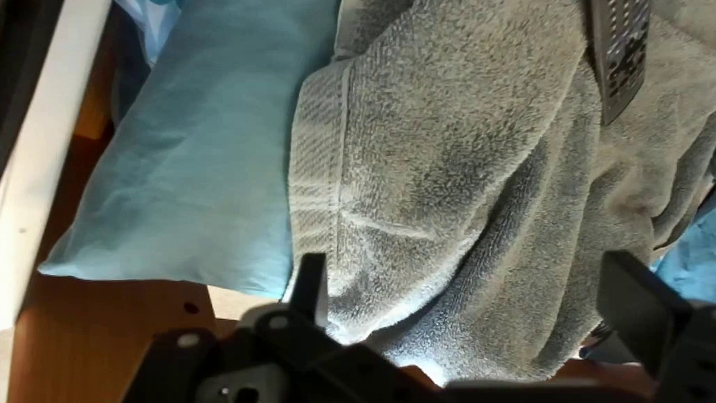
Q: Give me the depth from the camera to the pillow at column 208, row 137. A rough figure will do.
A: 23 cm.
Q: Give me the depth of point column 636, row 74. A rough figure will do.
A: 38 cm.
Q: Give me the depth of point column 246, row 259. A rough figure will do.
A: 28 cm.
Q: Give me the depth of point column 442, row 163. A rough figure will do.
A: 25 cm.
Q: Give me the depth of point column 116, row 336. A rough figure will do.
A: 35 cm.
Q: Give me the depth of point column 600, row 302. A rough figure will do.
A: 16 cm.
